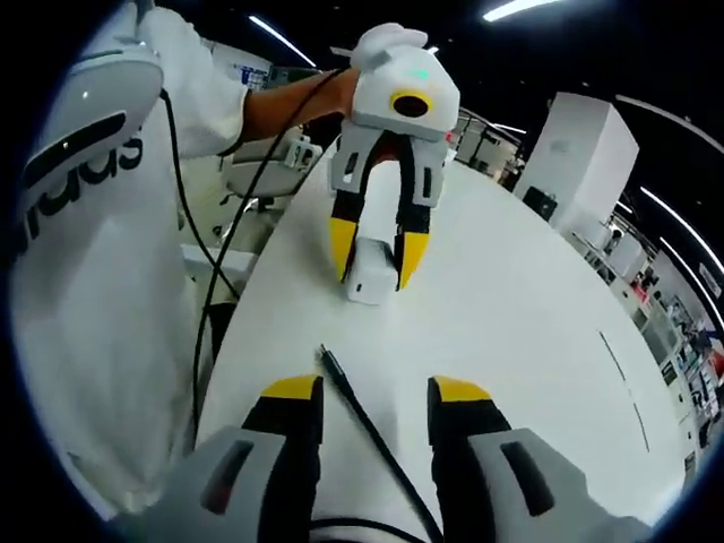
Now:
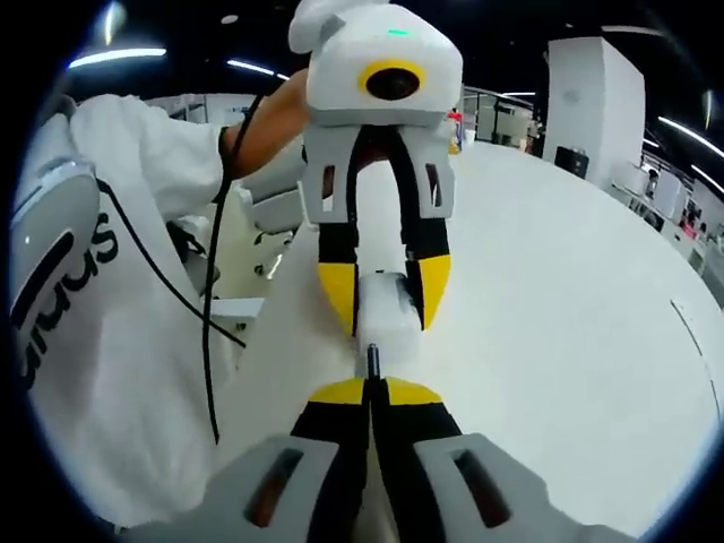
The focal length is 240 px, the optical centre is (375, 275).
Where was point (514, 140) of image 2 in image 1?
[489, 169]
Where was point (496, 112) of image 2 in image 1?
[481, 139]
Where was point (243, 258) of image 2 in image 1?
[203, 215]
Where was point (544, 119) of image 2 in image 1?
[526, 158]
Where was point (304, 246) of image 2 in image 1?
[302, 207]
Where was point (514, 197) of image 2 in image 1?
[478, 217]
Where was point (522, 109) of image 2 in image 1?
[508, 143]
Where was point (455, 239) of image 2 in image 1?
hidden
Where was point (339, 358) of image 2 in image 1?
[334, 295]
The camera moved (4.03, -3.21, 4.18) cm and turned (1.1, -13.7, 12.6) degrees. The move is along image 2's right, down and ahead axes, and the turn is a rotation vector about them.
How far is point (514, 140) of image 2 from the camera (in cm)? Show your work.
Same point in image 1: (489, 169)
Lens distortion: too large to triangulate
Depth ~ 466.5 cm
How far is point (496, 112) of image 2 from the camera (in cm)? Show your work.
Same point in image 1: (481, 139)
Lens distortion: too large to triangulate
Depth ~ 442.6 cm
